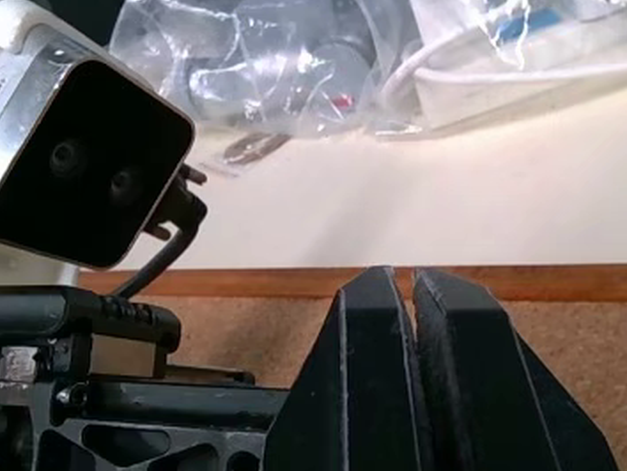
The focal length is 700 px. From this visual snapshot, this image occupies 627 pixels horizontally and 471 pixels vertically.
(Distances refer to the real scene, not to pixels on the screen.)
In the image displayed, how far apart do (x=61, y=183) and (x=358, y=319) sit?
88 mm

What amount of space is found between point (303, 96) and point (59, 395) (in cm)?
38.3

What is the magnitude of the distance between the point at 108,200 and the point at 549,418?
11.4cm

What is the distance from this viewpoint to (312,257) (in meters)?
0.339

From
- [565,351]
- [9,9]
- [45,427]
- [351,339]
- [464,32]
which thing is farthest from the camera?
[464,32]

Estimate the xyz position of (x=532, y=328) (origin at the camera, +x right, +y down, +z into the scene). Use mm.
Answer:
(74, 32, 233)

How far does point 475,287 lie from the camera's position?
0.086m

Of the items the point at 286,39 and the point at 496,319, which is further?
the point at 286,39

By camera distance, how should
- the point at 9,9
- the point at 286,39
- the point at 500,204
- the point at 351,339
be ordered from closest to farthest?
1. the point at 351,339
2. the point at 9,9
3. the point at 500,204
4. the point at 286,39

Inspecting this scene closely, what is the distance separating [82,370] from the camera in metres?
0.125

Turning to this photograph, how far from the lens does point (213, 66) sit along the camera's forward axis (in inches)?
20.68

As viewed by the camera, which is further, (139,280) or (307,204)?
(307,204)

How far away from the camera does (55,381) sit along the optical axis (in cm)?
12.2

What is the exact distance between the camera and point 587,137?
13.44 inches

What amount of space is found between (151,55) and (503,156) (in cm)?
32.7

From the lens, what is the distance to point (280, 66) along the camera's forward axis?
49.1cm

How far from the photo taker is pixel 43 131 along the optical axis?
0.446ft

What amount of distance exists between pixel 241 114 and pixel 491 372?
1.520ft

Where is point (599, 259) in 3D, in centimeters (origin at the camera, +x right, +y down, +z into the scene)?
(10.6, 0.9, 25.5)

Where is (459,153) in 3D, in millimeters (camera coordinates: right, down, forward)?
(80, -45, 379)

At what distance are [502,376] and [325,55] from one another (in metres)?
0.429

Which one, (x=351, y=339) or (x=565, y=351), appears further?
(x=565, y=351)

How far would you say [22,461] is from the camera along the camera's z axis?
127 mm
